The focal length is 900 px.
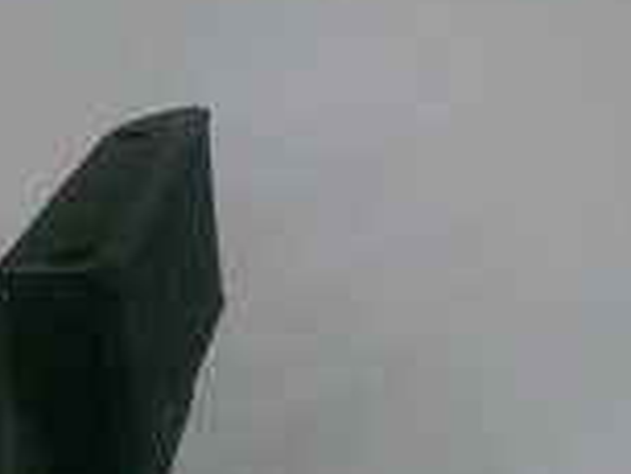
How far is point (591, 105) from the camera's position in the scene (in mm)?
248

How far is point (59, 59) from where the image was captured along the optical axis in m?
0.217

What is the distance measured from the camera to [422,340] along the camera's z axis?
199 millimetres

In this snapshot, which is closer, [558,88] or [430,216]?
[430,216]

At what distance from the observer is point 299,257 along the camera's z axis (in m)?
0.204

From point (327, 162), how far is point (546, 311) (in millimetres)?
64

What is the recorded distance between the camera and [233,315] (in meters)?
0.193

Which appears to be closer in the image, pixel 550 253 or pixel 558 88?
pixel 550 253

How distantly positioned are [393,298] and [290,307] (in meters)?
0.024

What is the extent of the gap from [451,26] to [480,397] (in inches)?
4.35

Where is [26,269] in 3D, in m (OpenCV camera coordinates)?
(-0.024, 0.003, 0.079)

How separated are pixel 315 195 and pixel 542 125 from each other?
70 millimetres

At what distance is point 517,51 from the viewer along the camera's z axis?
0.252 metres

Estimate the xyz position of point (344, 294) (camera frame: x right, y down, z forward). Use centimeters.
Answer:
(0.7, 1.3, 20.1)

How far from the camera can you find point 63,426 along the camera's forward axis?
0.083 metres

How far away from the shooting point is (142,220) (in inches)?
3.38

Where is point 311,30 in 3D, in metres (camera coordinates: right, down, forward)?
(0.000, -0.055, 0.239)

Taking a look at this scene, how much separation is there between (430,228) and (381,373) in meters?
0.041

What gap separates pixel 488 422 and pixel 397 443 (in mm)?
22

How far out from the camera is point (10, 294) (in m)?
0.079
